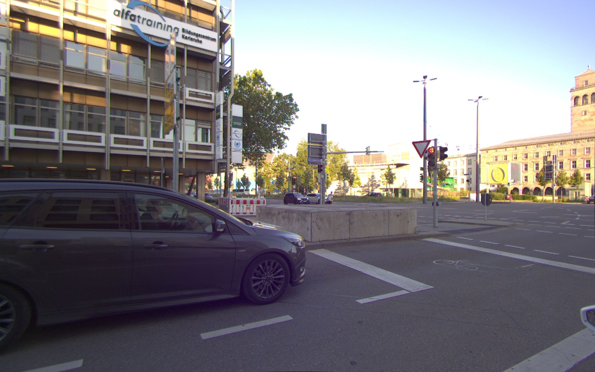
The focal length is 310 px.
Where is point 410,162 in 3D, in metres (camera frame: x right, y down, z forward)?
(28.69, -6.35, 78.91)

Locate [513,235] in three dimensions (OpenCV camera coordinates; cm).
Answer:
(675, 143, 964)

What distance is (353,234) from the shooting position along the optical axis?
27.3 feet

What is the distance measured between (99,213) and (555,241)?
10.9 meters

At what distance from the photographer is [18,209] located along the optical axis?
109 inches

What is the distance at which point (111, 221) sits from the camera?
3023 mm

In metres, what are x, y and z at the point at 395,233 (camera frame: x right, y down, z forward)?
(2.78, 1.27, 8.84)

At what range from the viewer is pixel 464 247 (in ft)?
25.0

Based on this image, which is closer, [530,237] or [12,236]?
[12,236]

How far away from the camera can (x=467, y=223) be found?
1302 cm

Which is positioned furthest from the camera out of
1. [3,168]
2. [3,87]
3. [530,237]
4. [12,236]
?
[3,168]

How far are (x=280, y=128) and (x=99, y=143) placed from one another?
1896 centimetres

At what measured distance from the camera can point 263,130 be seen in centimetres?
3330

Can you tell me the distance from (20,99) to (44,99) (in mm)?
1851

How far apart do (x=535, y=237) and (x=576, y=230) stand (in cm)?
321

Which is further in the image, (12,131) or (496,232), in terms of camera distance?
(12,131)

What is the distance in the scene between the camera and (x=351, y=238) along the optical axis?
800 cm

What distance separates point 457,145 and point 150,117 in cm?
3706

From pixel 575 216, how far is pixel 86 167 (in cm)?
3492

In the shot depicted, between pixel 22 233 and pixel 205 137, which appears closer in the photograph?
pixel 22 233

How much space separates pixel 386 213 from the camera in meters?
8.91

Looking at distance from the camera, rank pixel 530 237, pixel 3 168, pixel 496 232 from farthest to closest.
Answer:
pixel 3 168 > pixel 496 232 > pixel 530 237

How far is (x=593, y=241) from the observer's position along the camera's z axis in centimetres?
885
